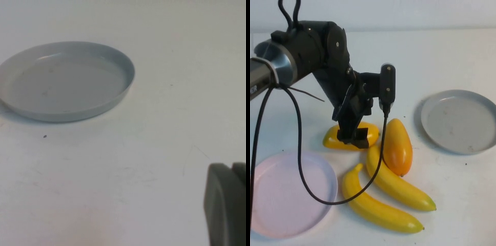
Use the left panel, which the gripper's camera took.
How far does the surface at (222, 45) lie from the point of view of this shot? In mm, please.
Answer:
521 mm
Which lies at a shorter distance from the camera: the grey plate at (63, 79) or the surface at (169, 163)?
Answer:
The surface at (169, 163)
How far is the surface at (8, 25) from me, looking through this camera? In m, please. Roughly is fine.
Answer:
0.56 m
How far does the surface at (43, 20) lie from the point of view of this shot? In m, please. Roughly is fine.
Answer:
0.58 m
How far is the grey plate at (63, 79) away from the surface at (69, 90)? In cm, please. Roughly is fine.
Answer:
3 cm
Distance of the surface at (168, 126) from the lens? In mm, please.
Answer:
356 mm
